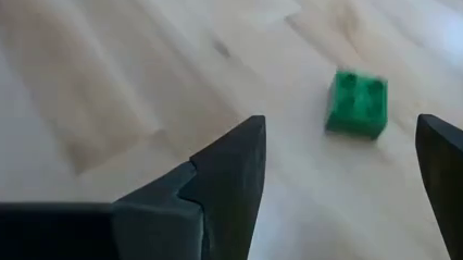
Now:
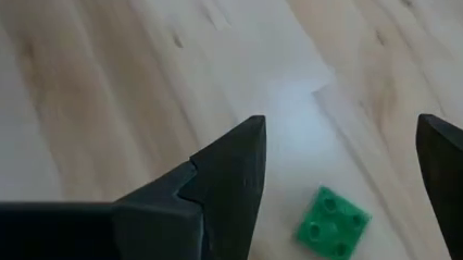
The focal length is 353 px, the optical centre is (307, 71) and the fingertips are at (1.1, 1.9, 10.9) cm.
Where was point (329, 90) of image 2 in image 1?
[300, 16]
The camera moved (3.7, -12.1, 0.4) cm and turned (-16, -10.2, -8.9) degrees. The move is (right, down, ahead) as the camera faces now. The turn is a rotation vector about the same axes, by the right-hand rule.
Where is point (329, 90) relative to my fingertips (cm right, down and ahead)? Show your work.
Same point in image 1: (300, 16)
Lens distortion: small
Corrected for the turn = (300, 16) rotated by (16, 10.2, 8.9) degrees = (384, -89)
Disparity in y = -89 − 90 = -179 px
Pixels from centre = -89 − 71 = -160 px
Depth = (focal length × move down − pixels from centre × move ahead) / disparity = (353 × (-12.1) − (-160) × 0.4) / (-179) = (-4271.3 − (-64)) / (-179) = -4207.3 / (-179) = 23.5 cm
Right of the camera = (x − centre x) × depth / focal length = (329 − 307) × 23.5 / 353 = 1.5 cm
Down from the camera = (y − centre y) × depth / focal length = (90 − 71) × 23.5 / 353 = 1.3 cm
From the fingertips = (right, down, depth) − fingertips = (1.5, 1.3, 23.5) − (1.1, 1.9, 10.9) = (0.4, -0.6, 12.6) cm
Between the fingers? no
